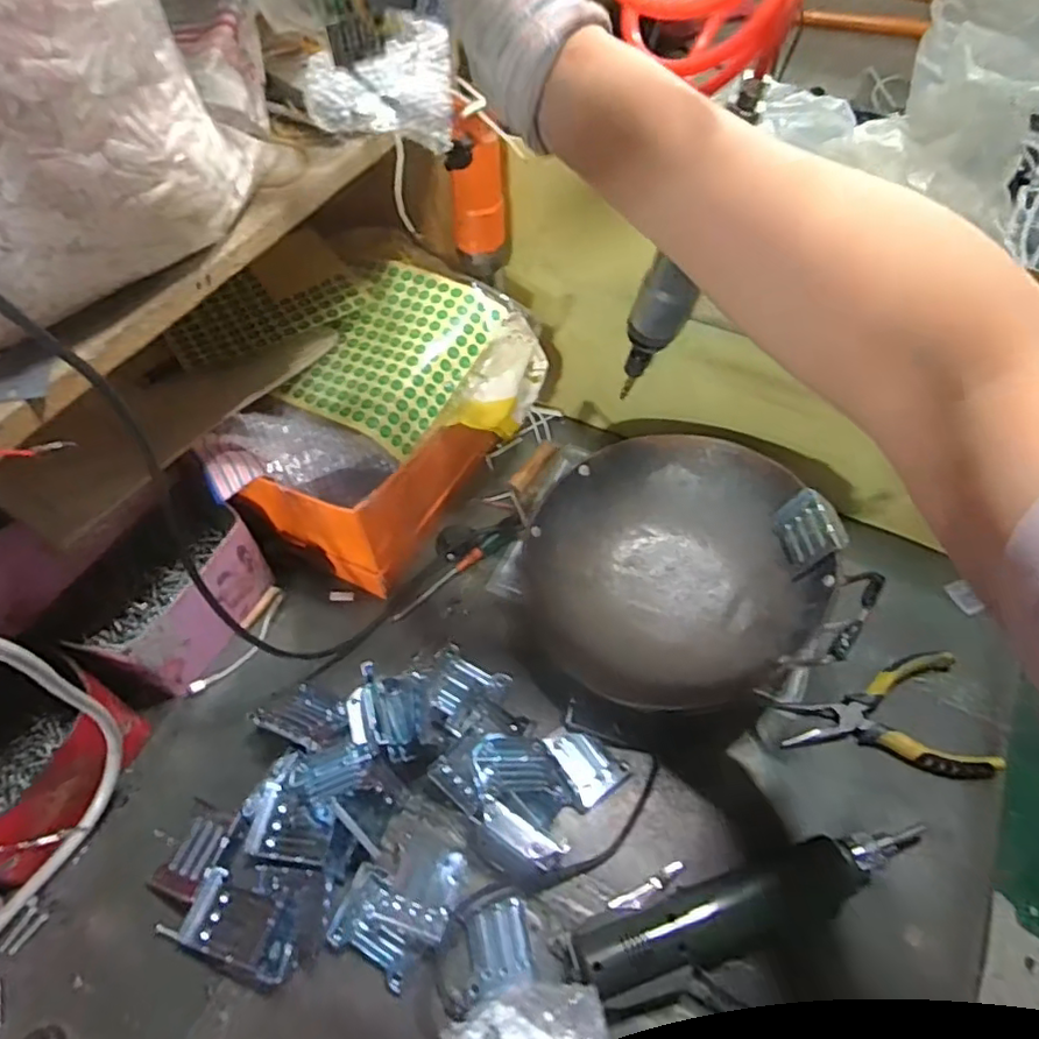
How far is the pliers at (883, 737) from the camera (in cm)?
51.5
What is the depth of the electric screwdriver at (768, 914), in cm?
43.9
